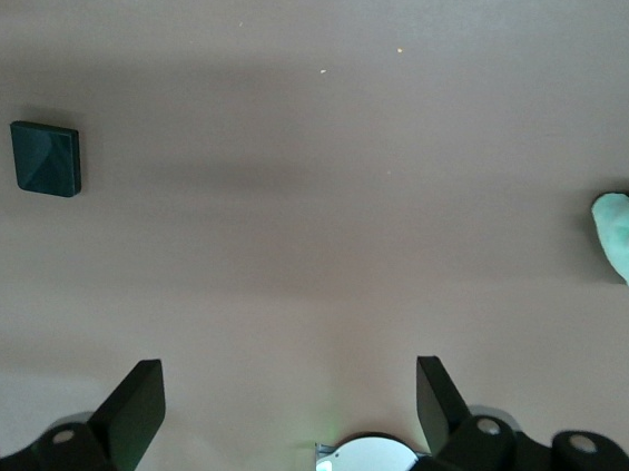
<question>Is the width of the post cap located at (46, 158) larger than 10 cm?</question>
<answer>No</answer>
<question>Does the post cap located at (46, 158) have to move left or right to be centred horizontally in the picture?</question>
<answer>right</answer>
